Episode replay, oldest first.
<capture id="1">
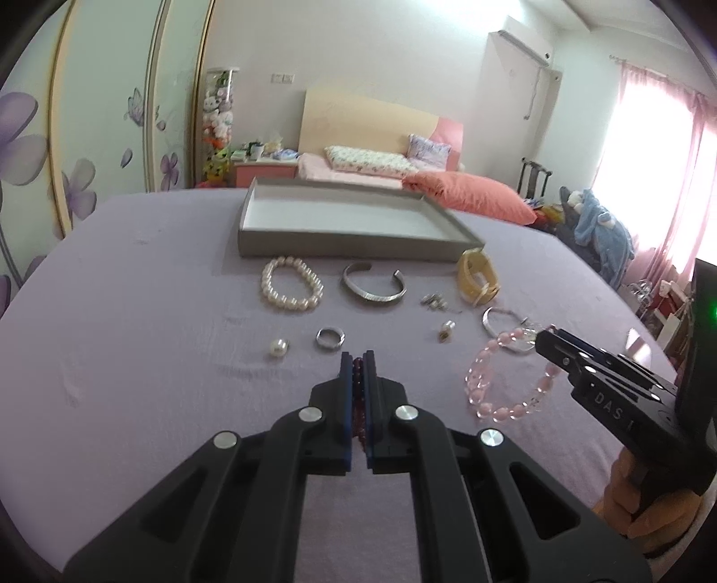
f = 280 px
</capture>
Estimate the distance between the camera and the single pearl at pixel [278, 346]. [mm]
193 mm
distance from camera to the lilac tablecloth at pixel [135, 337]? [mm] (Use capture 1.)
171 mm
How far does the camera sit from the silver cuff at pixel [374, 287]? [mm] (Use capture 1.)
287 mm
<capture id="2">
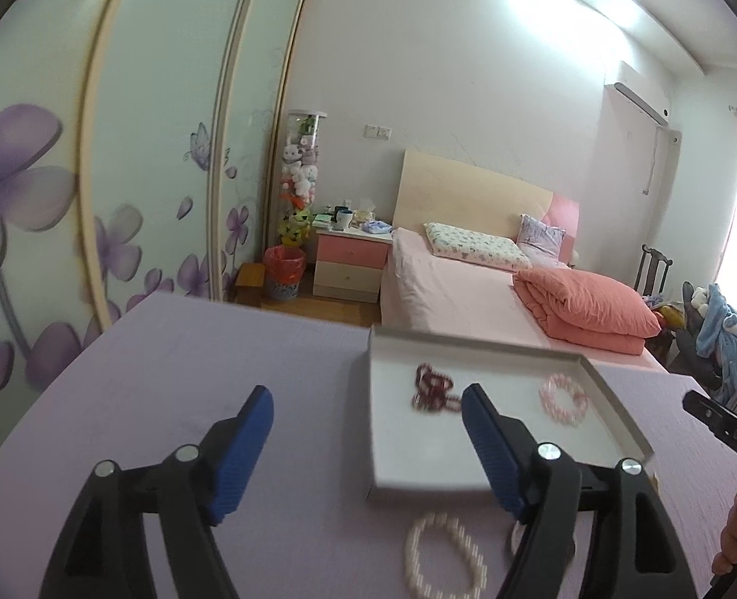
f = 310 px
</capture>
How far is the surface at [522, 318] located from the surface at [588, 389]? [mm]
996 mm
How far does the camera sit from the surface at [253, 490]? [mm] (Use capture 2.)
187 mm
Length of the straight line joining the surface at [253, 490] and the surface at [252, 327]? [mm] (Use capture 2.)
221 mm
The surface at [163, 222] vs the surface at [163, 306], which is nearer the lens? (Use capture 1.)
the surface at [163, 306]
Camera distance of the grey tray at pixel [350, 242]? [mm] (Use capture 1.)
307 mm
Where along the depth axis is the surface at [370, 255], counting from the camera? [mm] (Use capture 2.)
1925 mm
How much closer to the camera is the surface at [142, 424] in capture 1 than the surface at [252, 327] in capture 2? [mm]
250 mm
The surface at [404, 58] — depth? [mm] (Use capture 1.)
1693 mm
